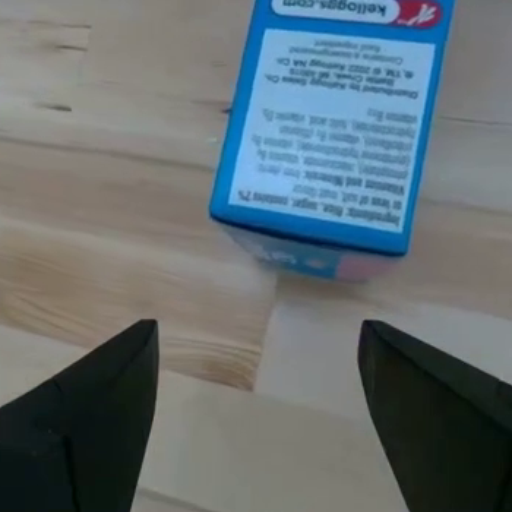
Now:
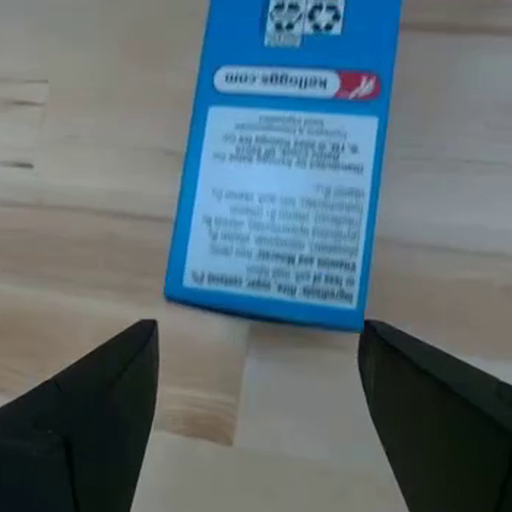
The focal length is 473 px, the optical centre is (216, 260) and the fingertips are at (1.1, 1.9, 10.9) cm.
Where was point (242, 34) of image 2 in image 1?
out of view
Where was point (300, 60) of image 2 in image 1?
out of view
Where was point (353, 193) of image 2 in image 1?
[405, 119]
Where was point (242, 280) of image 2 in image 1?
[287, 199]
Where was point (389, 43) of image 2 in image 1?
out of view
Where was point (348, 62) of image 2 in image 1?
out of view
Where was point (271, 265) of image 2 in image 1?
[318, 186]
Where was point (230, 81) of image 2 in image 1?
[288, 5]
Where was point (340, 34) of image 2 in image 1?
out of view
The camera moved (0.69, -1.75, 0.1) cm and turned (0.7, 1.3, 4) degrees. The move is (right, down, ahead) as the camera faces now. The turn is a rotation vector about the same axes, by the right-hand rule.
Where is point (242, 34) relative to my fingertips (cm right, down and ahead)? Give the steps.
Same point in image 1: out of view, so can't triangulate
Depth ≈ 11.0 cm
Right of the camera = (x − centre x) × depth / focal length = (242 − 216) × 11.0 / 473 = 0.6 cm
Down from the camera = (y − centre y) × depth / focal length = (34 − 260) × 11.0 / 473 = -5.3 cm
From the fingertips = (right, down, depth) − fingertips = (0.6, -5.3, 11.0) − (1.1, 1.9, 10.9) = (-0.5, -7.2, 0.1) cm
Between the fingers? no
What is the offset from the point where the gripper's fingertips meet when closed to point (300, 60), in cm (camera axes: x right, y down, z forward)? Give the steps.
Same point in image 1: out of view, so can't triangulate
Depth ≈ 10.7 cm
Right of the camera = (x − centre x) × depth / focal length = (300 − 216) × 10.7 / 473 = 1.9 cm
Down from the camera = (y − centre y) × depth / focal length = (60 − 260) × 10.7 / 473 = -4.5 cm
From the fingertips = (right, down, depth) − fingertips = (1.9, -4.5, 10.7) − (1.1, 1.9, 10.9) = (0.8, -6.4, -0.2) cm
Between the fingers? no
